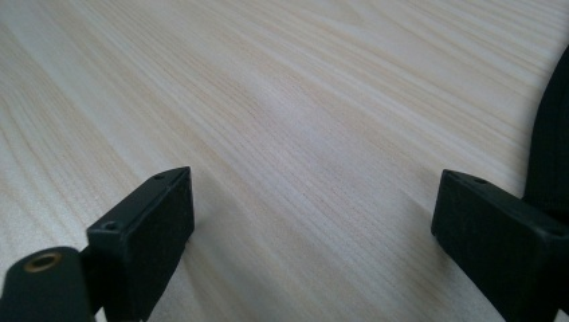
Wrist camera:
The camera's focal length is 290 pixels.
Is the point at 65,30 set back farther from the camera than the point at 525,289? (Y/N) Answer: Y
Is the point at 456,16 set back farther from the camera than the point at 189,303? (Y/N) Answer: Y
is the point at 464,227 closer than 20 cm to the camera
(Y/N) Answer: Y
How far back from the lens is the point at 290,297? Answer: 9.3 cm
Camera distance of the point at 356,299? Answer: 9.2 cm
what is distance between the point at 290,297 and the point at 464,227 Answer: 5.5 cm
